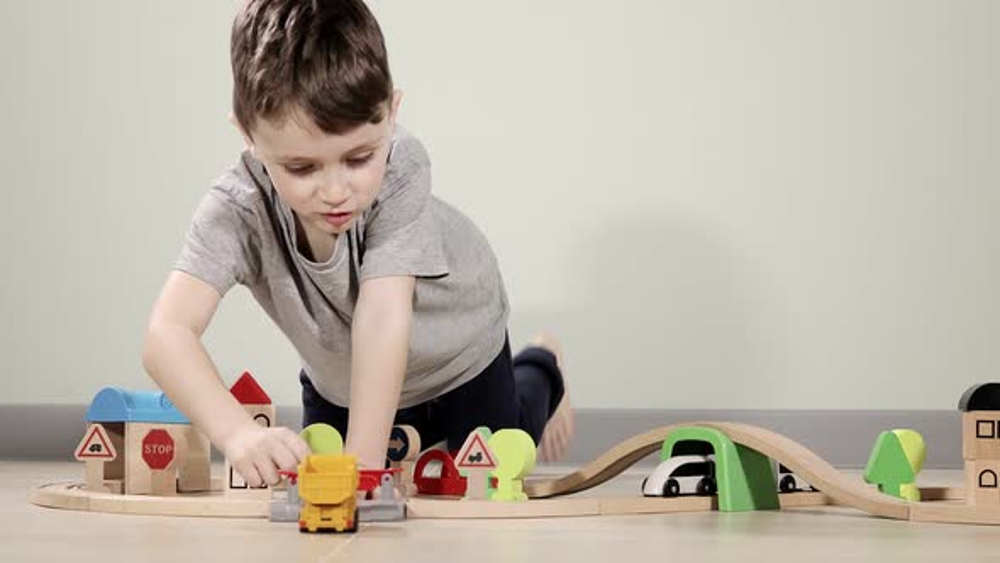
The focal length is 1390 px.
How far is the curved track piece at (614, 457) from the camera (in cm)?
128.1
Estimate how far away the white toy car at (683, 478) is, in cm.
121.2
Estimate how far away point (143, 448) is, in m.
1.307
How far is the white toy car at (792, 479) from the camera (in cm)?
128.1
